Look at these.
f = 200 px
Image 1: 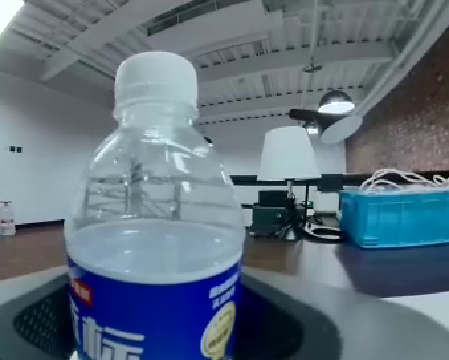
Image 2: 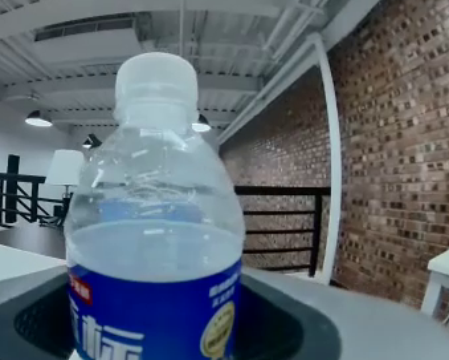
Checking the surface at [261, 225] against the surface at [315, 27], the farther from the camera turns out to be the surface at [261, 225].
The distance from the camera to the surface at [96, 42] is 177 cm.
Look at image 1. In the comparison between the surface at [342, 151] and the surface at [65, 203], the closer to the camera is the surface at [65, 203].
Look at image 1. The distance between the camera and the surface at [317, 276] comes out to 43 cm.
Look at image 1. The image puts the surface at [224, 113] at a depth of 457 cm.
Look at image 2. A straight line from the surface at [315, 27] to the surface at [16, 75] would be 493 cm long.
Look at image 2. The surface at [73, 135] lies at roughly 379 cm from the camera.
